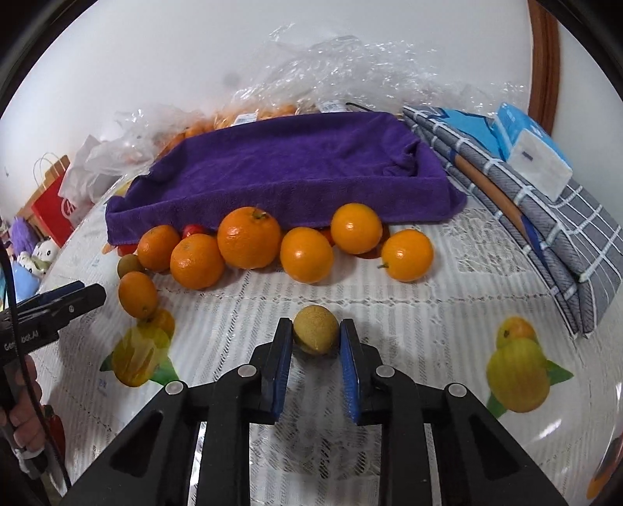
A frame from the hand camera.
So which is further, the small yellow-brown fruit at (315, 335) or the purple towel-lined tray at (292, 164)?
The purple towel-lined tray.
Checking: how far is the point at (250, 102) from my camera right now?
~372 millimeters.
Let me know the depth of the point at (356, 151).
~253 millimeters.
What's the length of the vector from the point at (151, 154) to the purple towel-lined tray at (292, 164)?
~307 millimeters.
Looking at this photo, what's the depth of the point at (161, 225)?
~170 millimeters.
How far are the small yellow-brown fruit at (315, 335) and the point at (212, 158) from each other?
~315 millimeters.
